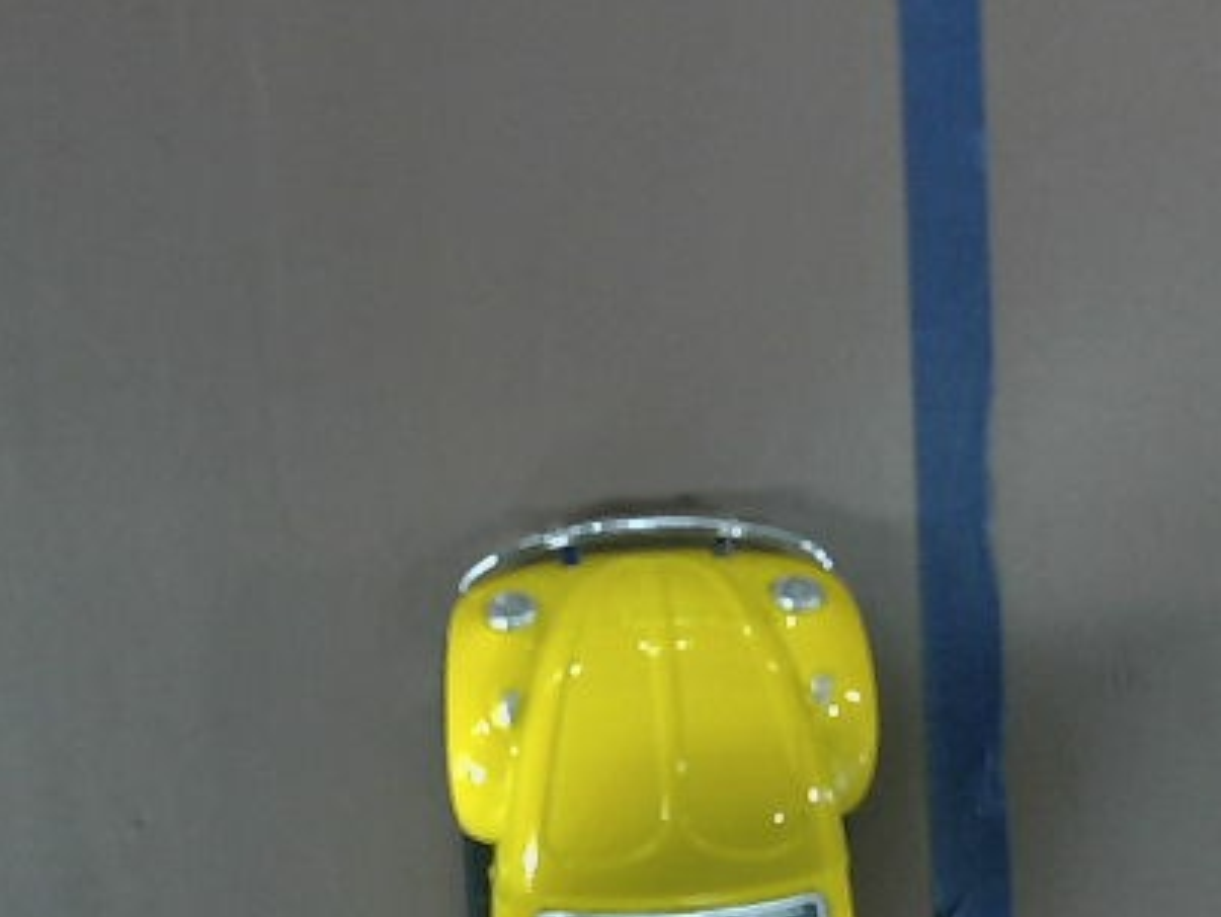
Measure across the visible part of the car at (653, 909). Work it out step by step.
Actual span ≈ 3.7 cm
Opposite edges: (491, 910), (852, 908)
Span in pixels = √((852 − 491)² + (910 − 908)²) = 361 px
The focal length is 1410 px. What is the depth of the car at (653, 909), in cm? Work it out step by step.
Distance = focal length × actual span ÷ span in pixels = 1410 × 3.7 ÷ 361 = 14.5 cm
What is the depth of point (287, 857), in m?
0.171
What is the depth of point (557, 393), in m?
0.167
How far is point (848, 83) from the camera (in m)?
0.166
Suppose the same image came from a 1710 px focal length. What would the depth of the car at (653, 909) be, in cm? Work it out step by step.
Distance = focal length × actual span ÷ span in pixels = 1710 × 3.7 ÷ 361 = 17.5 cm
